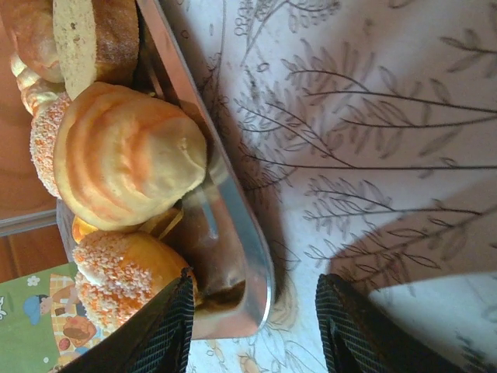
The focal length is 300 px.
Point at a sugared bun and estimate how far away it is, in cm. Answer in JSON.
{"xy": [125, 268], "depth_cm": 15.7}
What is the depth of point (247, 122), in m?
0.11
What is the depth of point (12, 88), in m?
0.45
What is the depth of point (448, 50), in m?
0.06
